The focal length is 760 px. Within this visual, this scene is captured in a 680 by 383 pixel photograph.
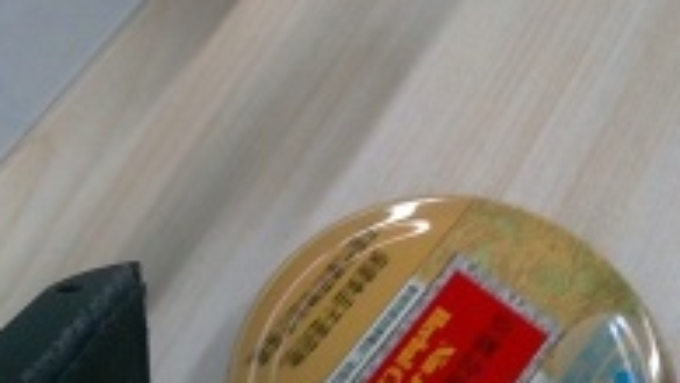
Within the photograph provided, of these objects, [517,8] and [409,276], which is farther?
[517,8]

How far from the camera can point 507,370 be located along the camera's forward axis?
0.375 ft

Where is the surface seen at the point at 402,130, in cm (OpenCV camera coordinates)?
(1.4, -1.3, 16.3)

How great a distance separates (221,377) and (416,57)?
8.2 cm

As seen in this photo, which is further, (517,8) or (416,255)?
(517,8)

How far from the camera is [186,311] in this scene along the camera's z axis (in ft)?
0.475

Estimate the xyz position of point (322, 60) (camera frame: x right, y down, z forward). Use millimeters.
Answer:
(-4, -29, 171)

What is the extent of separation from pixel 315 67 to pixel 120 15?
4.6 centimetres

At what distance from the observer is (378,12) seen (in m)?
0.177

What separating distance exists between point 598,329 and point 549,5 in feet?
0.292

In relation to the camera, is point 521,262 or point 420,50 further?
point 420,50

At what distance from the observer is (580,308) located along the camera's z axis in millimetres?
119

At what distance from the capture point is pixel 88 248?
151 millimetres

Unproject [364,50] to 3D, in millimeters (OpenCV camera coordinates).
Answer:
(6, -31, 172)

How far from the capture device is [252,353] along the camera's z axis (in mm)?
117

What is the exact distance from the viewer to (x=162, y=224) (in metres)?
0.153

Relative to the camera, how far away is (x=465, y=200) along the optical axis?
12.8 cm

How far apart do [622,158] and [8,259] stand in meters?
0.127

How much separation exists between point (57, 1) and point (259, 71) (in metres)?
0.050

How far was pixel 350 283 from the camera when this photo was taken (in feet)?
0.398

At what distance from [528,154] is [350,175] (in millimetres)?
38
